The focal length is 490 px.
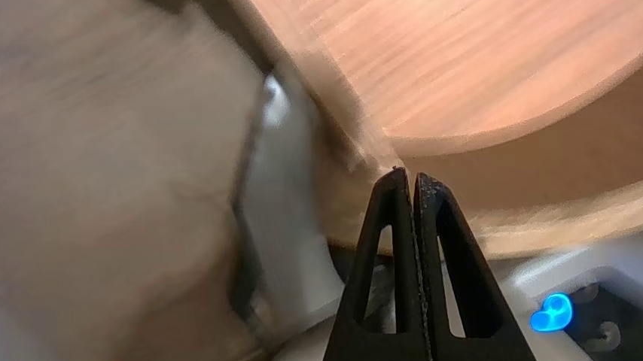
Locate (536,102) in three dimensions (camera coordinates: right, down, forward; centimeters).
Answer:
(12.4, -4.5, 27.3)

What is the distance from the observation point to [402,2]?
0.257 m

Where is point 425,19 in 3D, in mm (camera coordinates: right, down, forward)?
(56, -86, 260)

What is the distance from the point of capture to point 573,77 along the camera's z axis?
0.270m

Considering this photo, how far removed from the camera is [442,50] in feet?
0.866

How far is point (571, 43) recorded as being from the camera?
26.4 centimetres

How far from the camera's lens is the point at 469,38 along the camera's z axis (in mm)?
263

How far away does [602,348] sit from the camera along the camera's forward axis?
331 millimetres

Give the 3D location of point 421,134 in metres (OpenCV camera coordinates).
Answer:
(0.057, -0.026, 0.276)

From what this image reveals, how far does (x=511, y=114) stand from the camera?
0.275 metres

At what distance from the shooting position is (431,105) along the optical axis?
27.2 centimetres

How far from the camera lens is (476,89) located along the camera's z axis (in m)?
0.271
